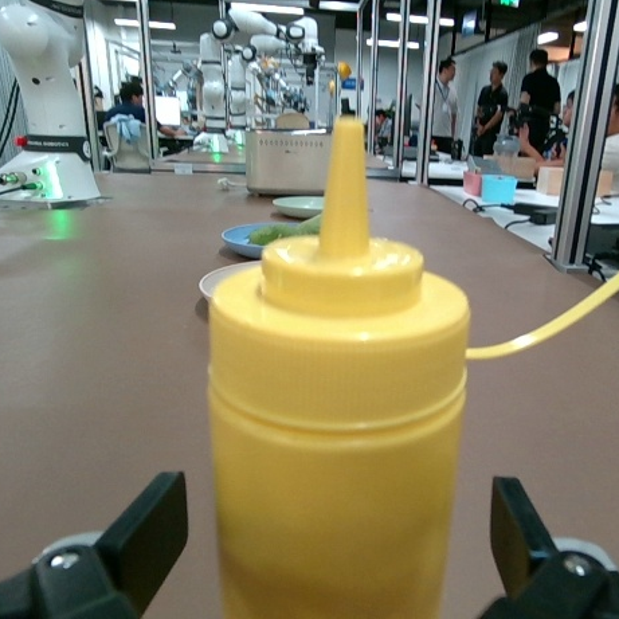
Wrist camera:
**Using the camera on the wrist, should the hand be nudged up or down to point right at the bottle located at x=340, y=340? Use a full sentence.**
Seen from the hand camera, aiming at the bottle located at x=340, y=340 calls for a shift up.

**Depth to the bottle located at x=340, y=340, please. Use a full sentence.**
The estimated depth of the bottle located at x=340, y=340 from the camera is 4.3 inches.

